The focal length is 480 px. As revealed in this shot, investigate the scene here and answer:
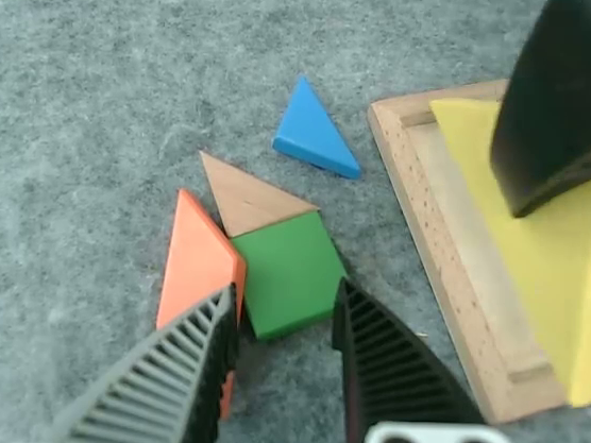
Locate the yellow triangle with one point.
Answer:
(547, 241)

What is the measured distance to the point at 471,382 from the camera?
0.501 ft

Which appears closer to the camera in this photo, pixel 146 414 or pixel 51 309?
pixel 146 414

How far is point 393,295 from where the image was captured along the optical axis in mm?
165

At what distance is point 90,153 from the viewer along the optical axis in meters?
0.172

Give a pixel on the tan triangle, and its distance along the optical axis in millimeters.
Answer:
(250,198), 159 millimeters

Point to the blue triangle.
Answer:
[315,135]

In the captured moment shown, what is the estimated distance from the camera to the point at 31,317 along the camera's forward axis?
0.495 ft

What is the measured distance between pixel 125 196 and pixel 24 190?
34 millimetres

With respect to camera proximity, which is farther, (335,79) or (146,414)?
(335,79)

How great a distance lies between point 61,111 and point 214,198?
6.7cm

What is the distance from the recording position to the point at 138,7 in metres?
0.192

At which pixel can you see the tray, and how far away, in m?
(420, 157), 0.173 m

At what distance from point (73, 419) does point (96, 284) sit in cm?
8.1

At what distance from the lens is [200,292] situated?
0.143 m

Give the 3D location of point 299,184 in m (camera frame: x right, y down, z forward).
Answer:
(0.001, -0.014, 0.176)

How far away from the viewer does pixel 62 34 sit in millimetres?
185

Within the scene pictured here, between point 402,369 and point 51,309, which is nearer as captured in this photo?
point 402,369

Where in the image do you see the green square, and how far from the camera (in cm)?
[286,273], 15.1 cm

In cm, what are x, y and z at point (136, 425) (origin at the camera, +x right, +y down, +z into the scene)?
(-2.7, 3.4, 8.1)

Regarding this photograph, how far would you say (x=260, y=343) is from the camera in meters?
0.154

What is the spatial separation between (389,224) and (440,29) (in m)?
0.092
